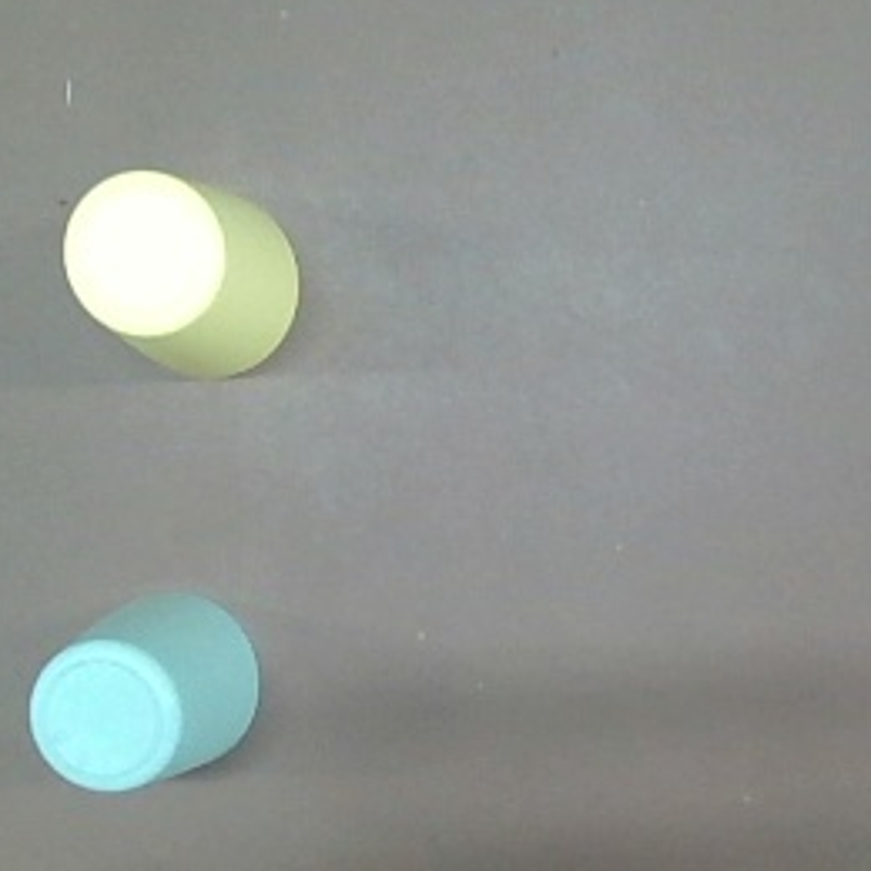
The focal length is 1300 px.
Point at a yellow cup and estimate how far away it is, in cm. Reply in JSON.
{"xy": [182, 266], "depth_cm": 44.9}
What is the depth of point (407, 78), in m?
0.520
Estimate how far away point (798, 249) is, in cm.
52.6
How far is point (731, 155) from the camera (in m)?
0.522
